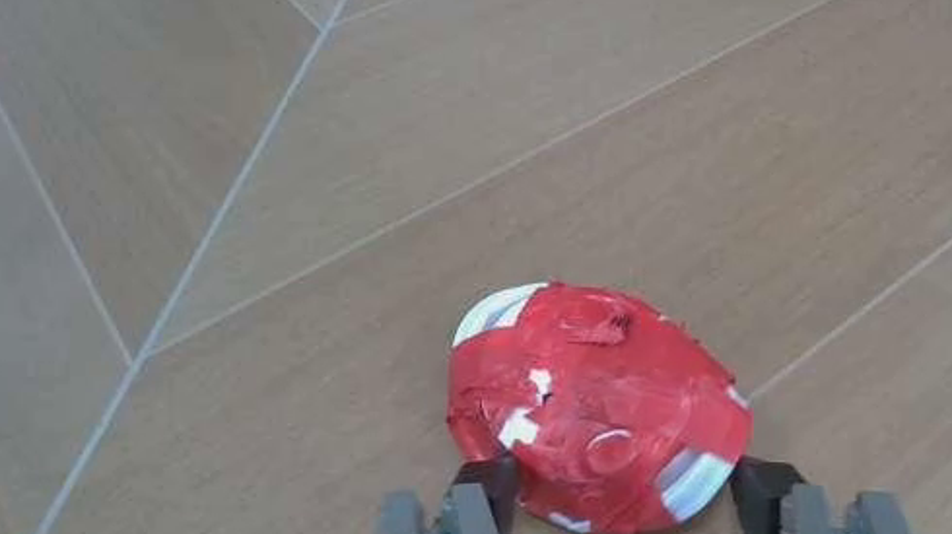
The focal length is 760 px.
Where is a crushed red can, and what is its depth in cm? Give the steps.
Position in the image: (595, 410)
Endpoints: (460, 323), (716, 493)
Apparent size = √((716 - 460)² + (493 - 323)²) = 307 px
Actual size ≈ 8.4 cm
Distance = focal length · actual size / apparent size = 760 · 8.4 / 307 = 20.8 cm
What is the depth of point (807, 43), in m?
0.370
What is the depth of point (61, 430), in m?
0.245
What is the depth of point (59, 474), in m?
0.235
